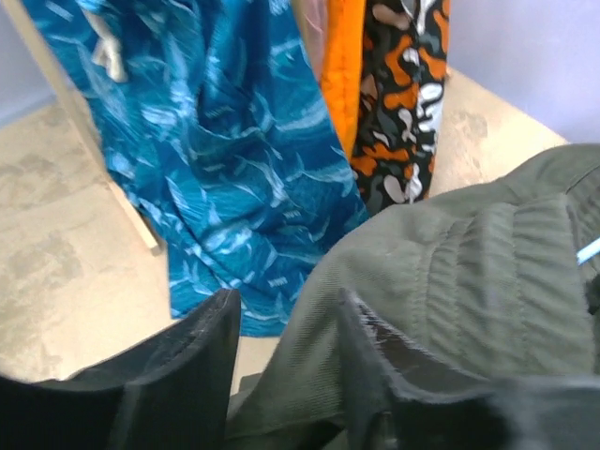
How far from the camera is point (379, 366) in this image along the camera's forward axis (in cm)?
7.6

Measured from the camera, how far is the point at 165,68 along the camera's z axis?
439 millimetres

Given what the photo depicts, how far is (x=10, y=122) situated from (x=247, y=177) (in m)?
0.449

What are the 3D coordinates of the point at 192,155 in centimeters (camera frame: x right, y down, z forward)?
(-10.4, -6.8, 39.5)

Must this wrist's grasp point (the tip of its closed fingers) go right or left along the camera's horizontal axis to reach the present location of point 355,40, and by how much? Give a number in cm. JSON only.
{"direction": "right", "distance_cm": 5.4}

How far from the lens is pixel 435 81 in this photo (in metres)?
0.401

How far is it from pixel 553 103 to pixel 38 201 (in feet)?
2.827

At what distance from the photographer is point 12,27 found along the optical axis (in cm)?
58.1

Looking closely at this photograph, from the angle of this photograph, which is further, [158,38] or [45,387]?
[158,38]

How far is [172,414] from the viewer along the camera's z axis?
0.070m

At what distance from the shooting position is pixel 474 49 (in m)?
0.765

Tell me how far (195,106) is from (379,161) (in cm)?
26.7

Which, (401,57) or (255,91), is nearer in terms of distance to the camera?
(255,91)

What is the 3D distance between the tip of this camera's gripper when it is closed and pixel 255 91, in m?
0.227

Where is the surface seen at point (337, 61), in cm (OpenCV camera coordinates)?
(3.5, -14.9, 36.7)

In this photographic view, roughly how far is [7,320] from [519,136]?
0.809 m

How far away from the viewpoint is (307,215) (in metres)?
0.411

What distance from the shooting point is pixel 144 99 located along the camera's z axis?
459 millimetres

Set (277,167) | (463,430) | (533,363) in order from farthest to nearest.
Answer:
(277,167) > (533,363) > (463,430)

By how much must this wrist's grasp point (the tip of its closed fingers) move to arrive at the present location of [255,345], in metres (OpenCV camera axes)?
(-0.049, 0.118, 0.334)

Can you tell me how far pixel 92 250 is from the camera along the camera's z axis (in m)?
0.530

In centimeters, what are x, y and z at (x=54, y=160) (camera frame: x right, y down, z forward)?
(-36.3, -9.5, 60.0)

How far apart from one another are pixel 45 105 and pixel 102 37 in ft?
1.069

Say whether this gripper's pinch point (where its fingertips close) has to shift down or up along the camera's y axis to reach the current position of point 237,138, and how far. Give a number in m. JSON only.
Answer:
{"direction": "up", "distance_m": 0.102}

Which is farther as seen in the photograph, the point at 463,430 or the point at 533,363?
the point at 533,363

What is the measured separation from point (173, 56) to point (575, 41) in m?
0.639

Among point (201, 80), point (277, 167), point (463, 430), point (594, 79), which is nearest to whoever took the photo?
point (463, 430)
